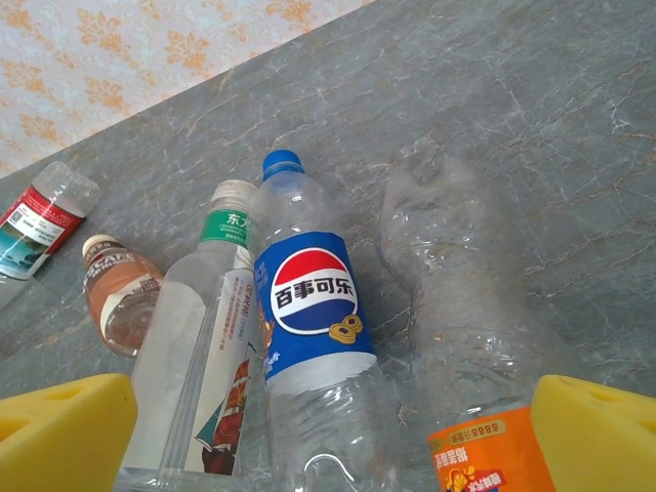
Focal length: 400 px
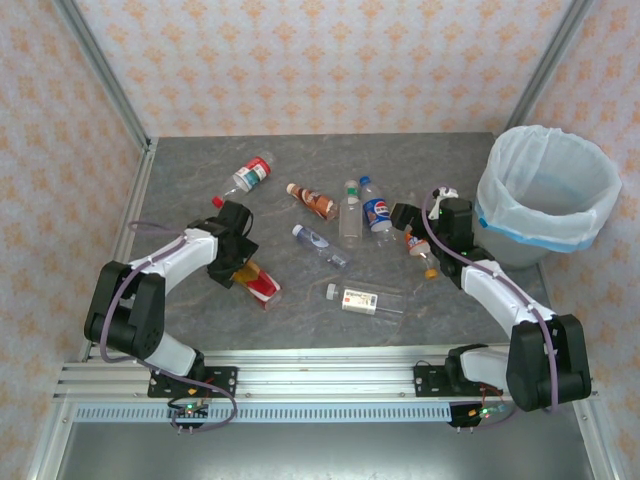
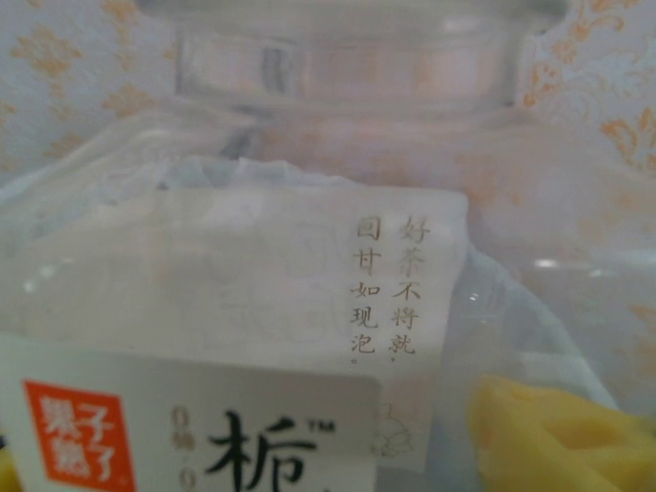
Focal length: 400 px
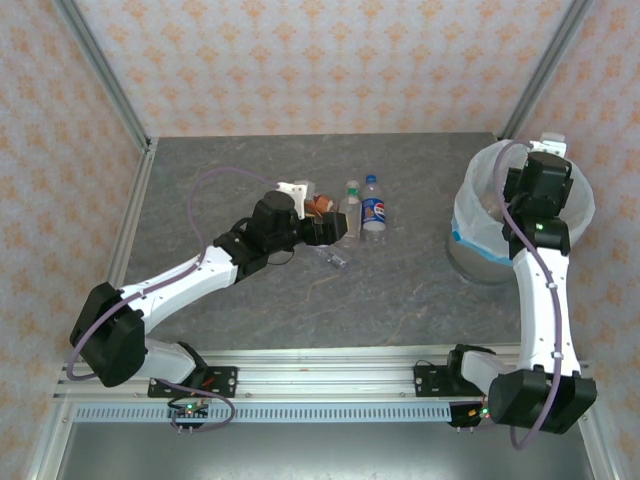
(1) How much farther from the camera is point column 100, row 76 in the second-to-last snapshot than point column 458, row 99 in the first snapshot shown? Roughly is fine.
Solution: 14 cm
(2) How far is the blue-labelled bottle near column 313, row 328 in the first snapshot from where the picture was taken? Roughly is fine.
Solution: Approx. 20 cm
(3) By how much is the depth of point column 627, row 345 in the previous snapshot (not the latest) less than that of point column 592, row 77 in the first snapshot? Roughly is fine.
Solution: 5 cm
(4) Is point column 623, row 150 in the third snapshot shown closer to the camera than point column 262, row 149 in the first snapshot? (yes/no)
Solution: Yes
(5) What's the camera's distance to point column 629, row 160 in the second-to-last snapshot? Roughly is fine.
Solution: Approx. 19 cm
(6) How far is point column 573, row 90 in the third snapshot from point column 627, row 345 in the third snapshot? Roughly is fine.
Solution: Approx. 13 cm
